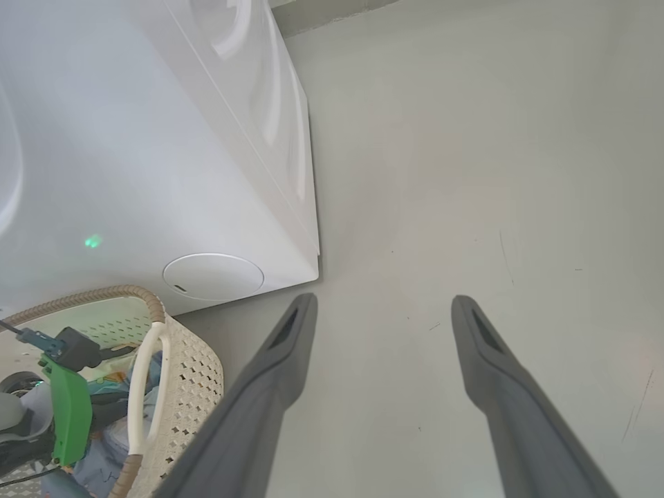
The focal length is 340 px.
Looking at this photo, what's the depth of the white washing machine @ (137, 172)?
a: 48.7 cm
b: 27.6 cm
b
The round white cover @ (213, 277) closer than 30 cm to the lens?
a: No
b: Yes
a
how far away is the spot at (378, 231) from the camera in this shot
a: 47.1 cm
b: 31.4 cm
a
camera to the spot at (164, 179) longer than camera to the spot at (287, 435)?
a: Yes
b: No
b
